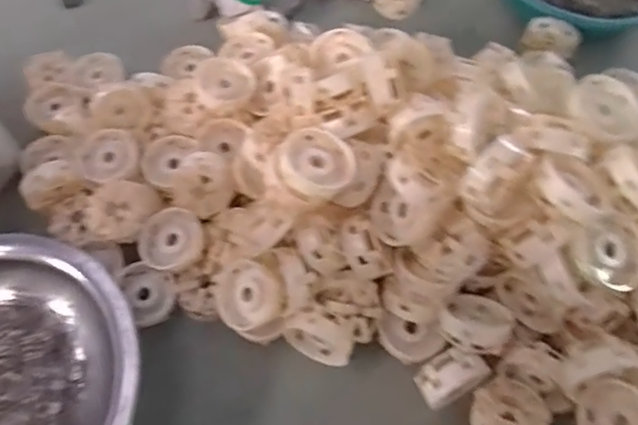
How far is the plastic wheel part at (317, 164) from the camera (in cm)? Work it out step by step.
Edges: (276, 164), (357, 164)
Real size ≈ 7.6 cm
Size in pixels = 357 - 276 = 81 px
Focal length ≈ 570 px
Depth = focal length * real size / size in pixels = 570 * 7.6 / 81 = 53.5 cm
